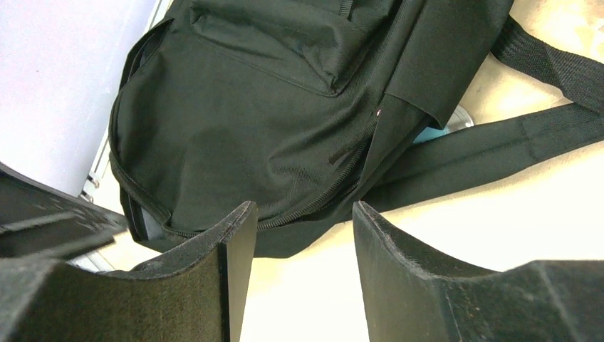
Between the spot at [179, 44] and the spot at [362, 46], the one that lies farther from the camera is the spot at [179, 44].
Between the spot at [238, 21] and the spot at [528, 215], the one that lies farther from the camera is the spot at [238, 21].
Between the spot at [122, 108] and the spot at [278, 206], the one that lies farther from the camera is the spot at [122, 108].
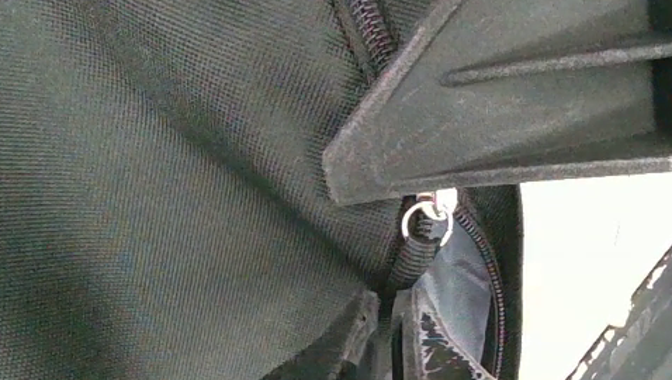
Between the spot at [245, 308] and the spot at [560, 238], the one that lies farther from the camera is the spot at [560, 238].
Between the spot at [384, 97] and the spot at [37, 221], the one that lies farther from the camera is the spot at [37, 221].
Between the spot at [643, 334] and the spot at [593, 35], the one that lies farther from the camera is the spot at [643, 334].
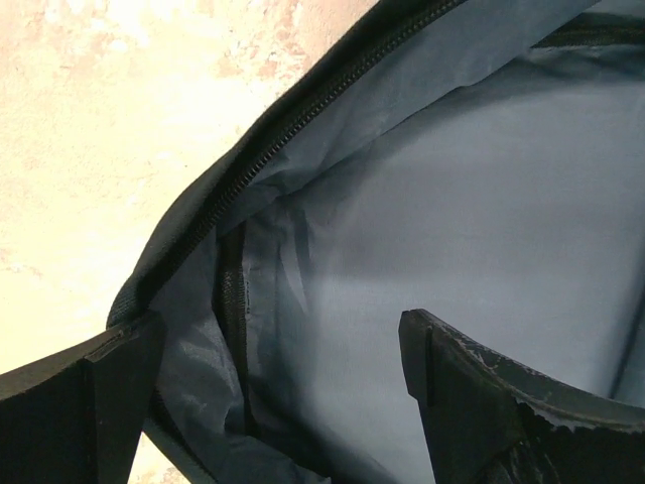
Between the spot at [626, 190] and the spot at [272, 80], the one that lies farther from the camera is the spot at [272, 80].
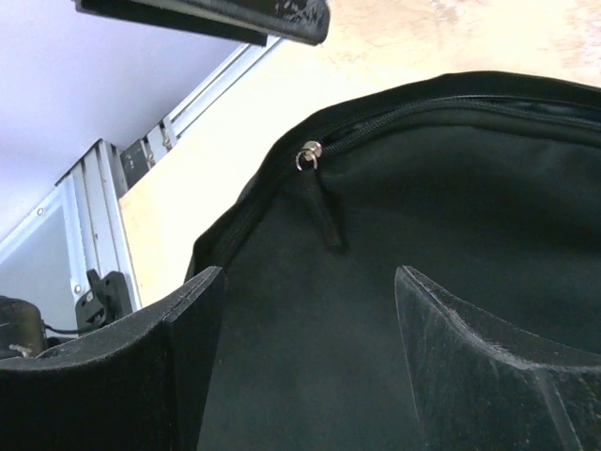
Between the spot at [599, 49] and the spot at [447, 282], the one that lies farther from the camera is the spot at [599, 49].
